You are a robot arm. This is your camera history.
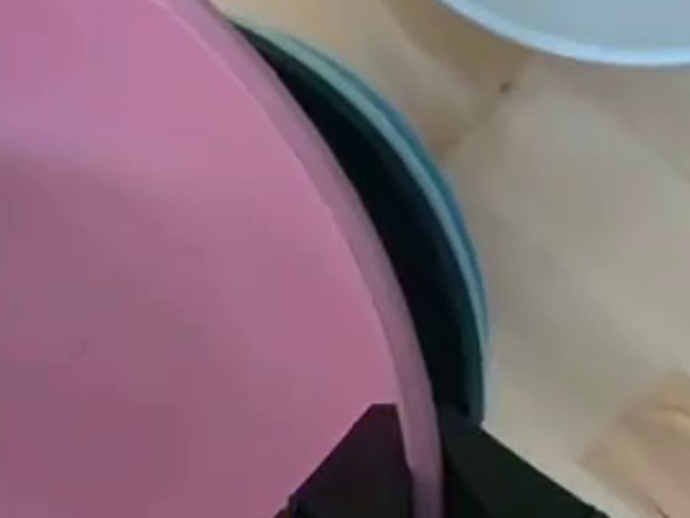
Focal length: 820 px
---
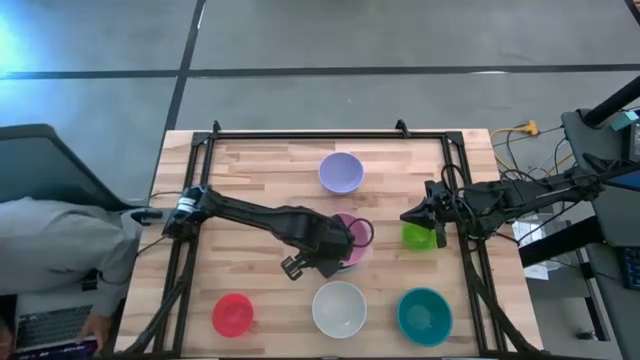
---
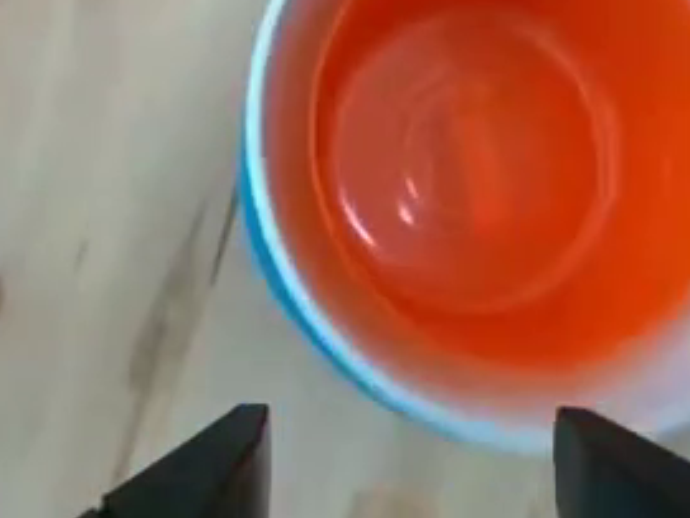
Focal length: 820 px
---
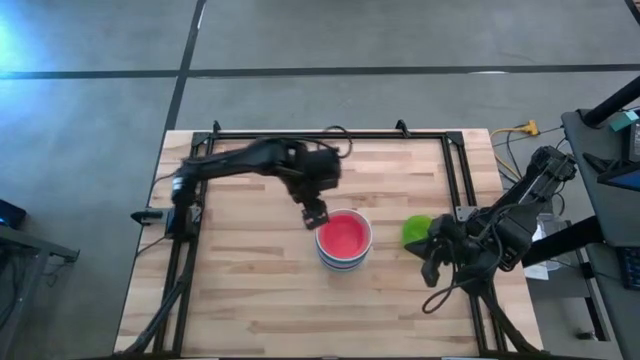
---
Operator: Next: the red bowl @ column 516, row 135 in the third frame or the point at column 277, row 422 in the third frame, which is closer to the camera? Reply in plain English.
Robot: Of the two, the red bowl @ column 516, row 135 in the third frame and the point at column 277, row 422 in the third frame, the one nearest the camera is the red bowl @ column 516, row 135 in the third frame.
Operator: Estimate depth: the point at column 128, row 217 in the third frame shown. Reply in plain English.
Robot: Seen from the camera, the point at column 128, row 217 in the third frame shown lies at a depth of 0.345 metres.
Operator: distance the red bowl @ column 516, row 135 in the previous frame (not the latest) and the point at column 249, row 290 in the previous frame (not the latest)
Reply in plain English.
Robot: The red bowl @ column 516, row 135 in the previous frame (not the latest) and the point at column 249, row 290 in the previous frame (not the latest) are 0.147 metres apart.
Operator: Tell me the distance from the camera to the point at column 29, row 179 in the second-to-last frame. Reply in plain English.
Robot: The distance between the lens and the point at column 29, row 179 in the second-to-last frame is 0.336 metres.
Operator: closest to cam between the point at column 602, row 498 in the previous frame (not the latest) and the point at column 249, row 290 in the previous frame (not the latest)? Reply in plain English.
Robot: Between the point at column 249, row 290 in the previous frame (not the latest) and the point at column 602, row 498 in the previous frame (not the latest), the nearer to the camera turns out to be the point at column 602, row 498 in the previous frame (not the latest).
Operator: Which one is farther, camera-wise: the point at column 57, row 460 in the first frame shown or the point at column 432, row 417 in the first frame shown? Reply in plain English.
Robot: Ranking the point at column 57, row 460 in the first frame shown and the point at column 432, row 417 in the first frame shown by depth, the farther comes out as the point at column 57, row 460 in the first frame shown.
